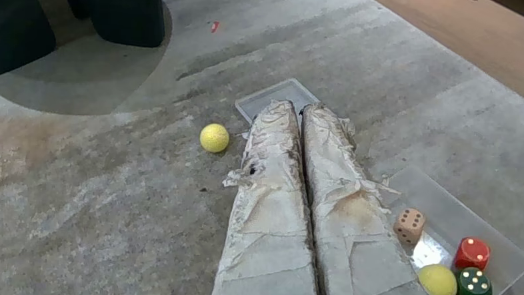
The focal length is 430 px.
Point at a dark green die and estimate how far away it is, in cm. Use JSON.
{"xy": [475, 287], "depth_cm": 67.6}
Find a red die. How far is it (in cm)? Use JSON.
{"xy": [472, 252], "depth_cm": 71.9}
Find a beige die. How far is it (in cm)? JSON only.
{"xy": [409, 225], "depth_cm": 76.8}
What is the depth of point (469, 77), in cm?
111.4
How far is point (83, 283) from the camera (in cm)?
79.9
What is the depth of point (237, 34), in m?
1.339
